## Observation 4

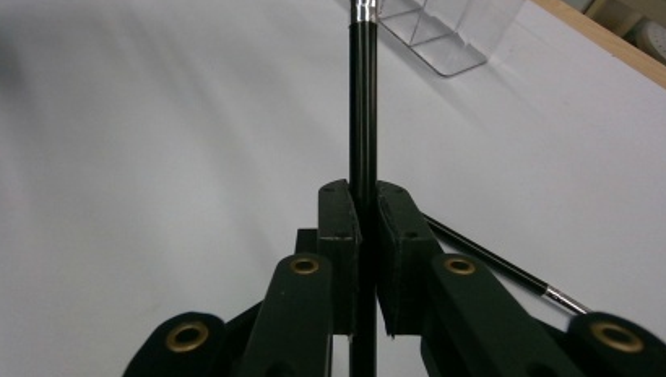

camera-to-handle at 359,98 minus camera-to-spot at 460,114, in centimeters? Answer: -17 cm
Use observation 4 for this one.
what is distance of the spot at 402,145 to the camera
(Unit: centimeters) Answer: 23 cm
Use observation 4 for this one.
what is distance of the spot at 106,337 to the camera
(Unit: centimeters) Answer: 14 cm
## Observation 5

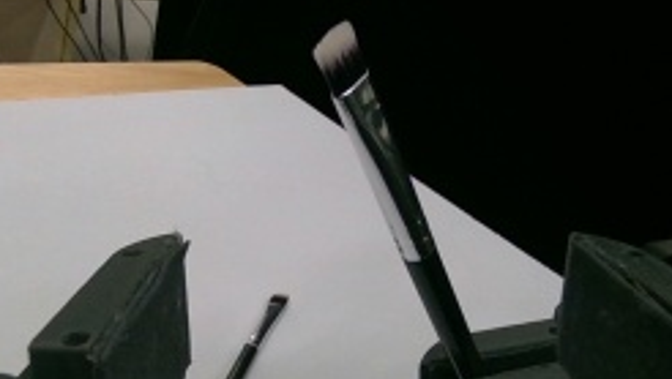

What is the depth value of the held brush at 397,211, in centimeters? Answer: 11 cm
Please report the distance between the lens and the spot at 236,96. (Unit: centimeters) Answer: 56 cm
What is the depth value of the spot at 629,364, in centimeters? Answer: 9 cm
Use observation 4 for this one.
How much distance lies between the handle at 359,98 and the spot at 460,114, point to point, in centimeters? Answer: 20 cm
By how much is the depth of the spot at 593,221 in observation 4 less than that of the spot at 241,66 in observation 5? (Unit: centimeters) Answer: 143 cm
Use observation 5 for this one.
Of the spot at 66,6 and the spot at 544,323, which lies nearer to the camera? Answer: the spot at 544,323
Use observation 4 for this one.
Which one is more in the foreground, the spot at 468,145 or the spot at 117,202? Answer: the spot at 117,202
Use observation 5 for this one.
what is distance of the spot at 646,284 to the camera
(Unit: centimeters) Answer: 8 cm
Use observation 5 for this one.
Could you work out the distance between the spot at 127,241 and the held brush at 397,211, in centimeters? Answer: 25 cm
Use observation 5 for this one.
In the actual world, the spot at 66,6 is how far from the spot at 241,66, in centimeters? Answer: 48 cm
